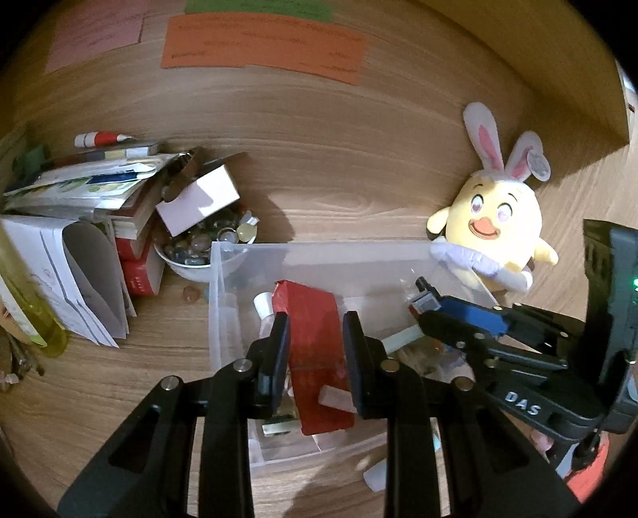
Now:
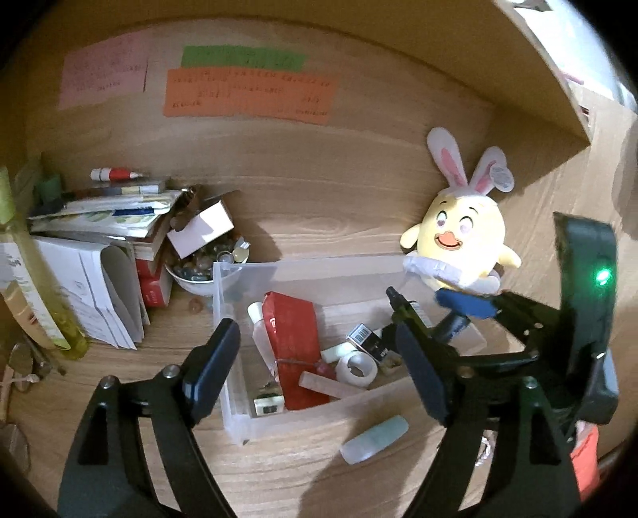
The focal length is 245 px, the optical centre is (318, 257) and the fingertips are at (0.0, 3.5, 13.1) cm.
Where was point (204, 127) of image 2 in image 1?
[209, 81]
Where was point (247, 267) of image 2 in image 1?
[253, 248]
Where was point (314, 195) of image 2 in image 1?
[335, 166]
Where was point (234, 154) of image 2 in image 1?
[245, 113]
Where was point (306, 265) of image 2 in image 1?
[324, 248]
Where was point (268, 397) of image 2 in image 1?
[280, 420]
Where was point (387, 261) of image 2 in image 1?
[414, 247]
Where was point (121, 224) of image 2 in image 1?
[94, 193]
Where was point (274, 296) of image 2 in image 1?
[288, 285]
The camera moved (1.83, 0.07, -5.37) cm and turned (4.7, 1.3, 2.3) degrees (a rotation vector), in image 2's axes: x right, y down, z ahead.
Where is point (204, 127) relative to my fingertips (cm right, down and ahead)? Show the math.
Match in image 1: (209, 81)
Lens distortion: too large to triangulate
Depth by eye ≈ 24.3 cm
Right of the camera ≈ -13.8 cm
Down from the camera ≈ -15.8 cm
Offset = (right, down, depth) − fingertips = (-13.8, -15.8, 24.3) − (0.0, 3.5, 13.1) = (-13.8, -19.3, 11.2) cm
Between the fingers? no
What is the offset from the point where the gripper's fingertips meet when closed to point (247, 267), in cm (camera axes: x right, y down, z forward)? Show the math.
Match in image 1: (253, 248)
Lens distortion: small
Without the rotation = (253, 248) rotated by (-4.7, -1.3, -2.3) degrees = (247, 271)
Parallax in y = 271 − 267 = 4 px, too small to triangulate
Depth by eye ≈ 24.5 cm
Right of the camera ≈ -7.4 cm
Down from the camera ≈ 1.0 cm
Offset = (right, down, depth) − fingertips = (-7.4, 1.0, 24.5) − (0.0, 3.5, 13.1) = (-7.4, -2.5, 11.4) cm
Between the fingers? no
